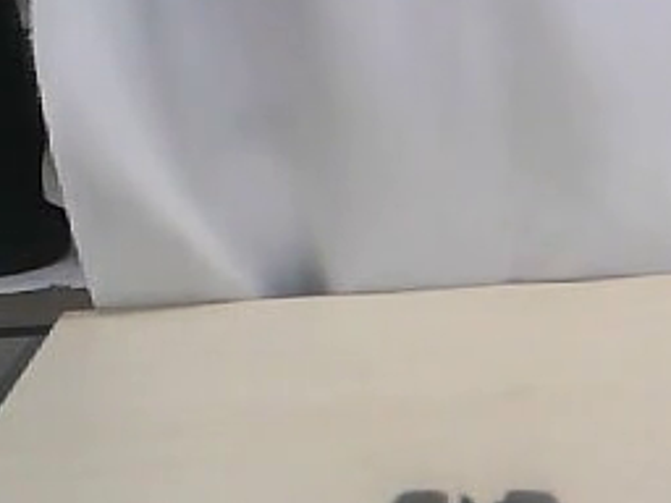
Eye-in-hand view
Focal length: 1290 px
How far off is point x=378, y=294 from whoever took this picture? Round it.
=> 74 centimetres
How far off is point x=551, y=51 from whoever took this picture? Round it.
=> 65 centimetres
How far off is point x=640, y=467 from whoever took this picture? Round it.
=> 53 centimetres
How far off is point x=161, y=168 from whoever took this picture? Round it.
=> 72 centimetres
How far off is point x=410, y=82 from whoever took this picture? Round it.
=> 67 centimetres
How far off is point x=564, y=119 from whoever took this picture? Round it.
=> 67 centimetres
